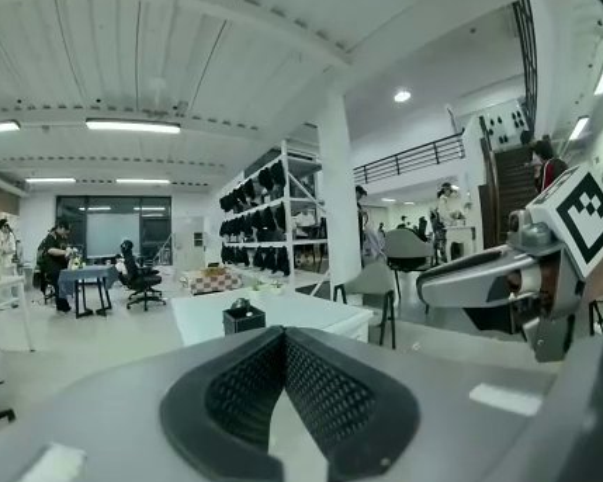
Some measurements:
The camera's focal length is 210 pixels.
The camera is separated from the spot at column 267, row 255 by 2.09 m.
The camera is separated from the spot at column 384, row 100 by 5.65 m.
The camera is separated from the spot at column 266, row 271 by 2.45 m.
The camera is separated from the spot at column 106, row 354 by 1.44 m.
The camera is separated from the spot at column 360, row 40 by 1.53 m.
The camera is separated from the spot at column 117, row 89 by 1.53 m.
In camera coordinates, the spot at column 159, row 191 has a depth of 4.37 m.
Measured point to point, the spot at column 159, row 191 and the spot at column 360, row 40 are 4.98 m apart.
